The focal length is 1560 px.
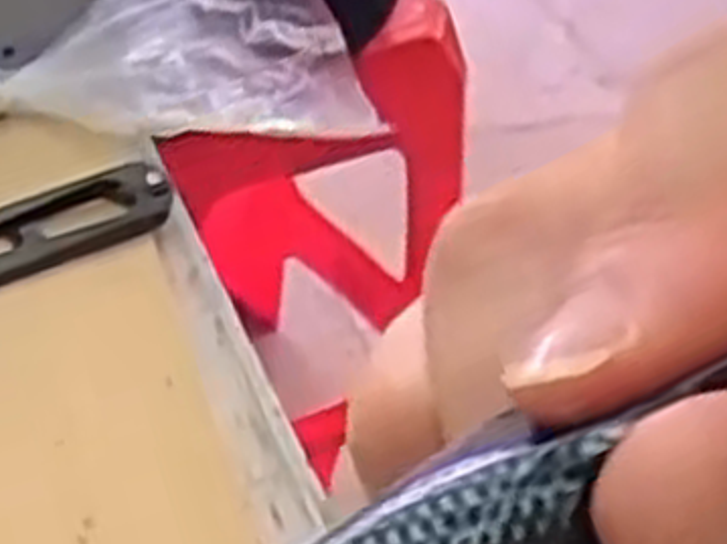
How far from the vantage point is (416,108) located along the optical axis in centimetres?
105.0

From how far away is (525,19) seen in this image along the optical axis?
225.1 cm

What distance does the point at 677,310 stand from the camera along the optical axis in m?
0.129

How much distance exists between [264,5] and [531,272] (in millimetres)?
269

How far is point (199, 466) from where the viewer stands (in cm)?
33.2

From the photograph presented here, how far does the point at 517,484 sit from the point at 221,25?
29.9cm

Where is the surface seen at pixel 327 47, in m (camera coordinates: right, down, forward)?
(-0.009, -0.056, 0.393)

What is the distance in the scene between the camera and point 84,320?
1.192 ft

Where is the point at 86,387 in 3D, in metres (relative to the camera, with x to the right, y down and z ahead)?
(-0.061, 0.026, 0.344)

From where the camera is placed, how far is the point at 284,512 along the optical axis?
32.4 centimetres

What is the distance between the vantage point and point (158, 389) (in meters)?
0.346

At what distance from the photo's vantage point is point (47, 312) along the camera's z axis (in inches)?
14.32

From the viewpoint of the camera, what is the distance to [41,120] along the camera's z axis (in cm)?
41.3

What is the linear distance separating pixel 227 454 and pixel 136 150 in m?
0.096

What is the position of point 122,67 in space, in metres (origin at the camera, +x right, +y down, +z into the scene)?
(-0.064, -0.055, 0.412)
